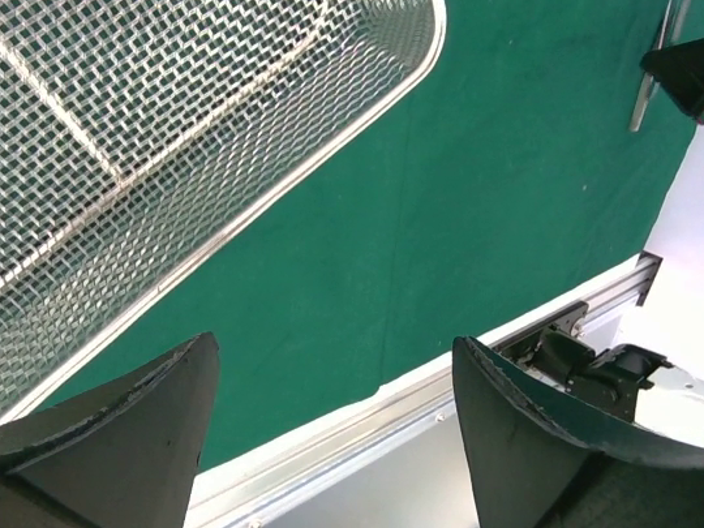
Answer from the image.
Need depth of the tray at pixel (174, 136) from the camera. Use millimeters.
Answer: The camera is 269 mm from the tray at pixel (174, 136).
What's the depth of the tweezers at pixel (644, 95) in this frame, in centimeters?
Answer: 55.7 cm from the camera.
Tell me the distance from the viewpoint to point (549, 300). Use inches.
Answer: Roughly 25.0 in.
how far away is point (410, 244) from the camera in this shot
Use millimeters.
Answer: Estimated at 421 mm.
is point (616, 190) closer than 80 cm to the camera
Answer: yes
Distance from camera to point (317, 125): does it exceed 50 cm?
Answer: no
